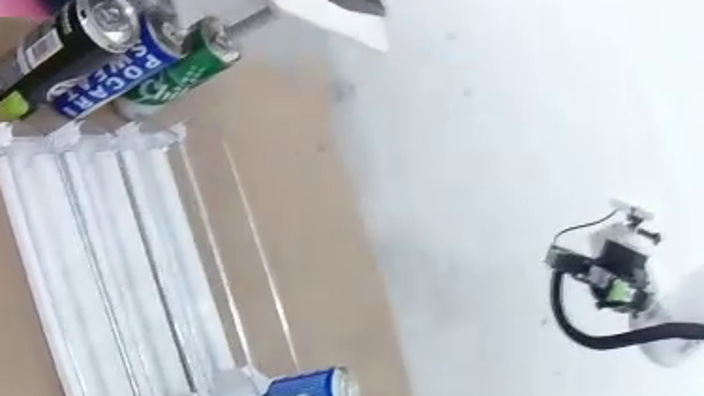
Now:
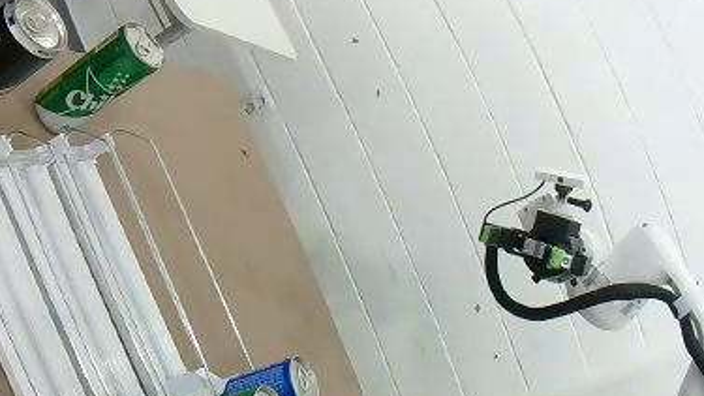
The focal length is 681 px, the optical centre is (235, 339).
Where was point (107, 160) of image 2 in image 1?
[177, 150]
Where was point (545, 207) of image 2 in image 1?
[614, 236]
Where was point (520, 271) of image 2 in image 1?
[584, 297]
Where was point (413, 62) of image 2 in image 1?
[503, 68]
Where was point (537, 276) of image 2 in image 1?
[601, 304]
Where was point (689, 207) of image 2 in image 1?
out of view
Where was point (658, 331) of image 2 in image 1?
out of view
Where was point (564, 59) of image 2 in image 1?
[653, 81]
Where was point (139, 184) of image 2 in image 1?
[208, 175]
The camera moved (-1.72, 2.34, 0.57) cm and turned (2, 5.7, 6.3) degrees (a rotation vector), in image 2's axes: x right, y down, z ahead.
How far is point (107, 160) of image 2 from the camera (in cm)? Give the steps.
Match in image 1: (177, 150)
Lens distortion: small
Corrected for the turn = (177, 150) rotated by (-2, -5.7, -6.3) degrees = (90, 184)
Disparity in y = 184 − 160 = 24 px
Pixels from centre = 184 − 339 = -155 px
Depth = (focal length × move down − pixels from centre × move ahead) / disparity = (681 × 2.34 − (-155) × 0.57) / 24 = (1593.54 − (-88.35)) / 24 = 1681.89 / 24 = 70.1 cm
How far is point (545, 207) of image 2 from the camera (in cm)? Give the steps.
Match in image 1: (614, 236)
Lens distortion: too large to triangulate
Estimated depth ≈ 83.1 cm
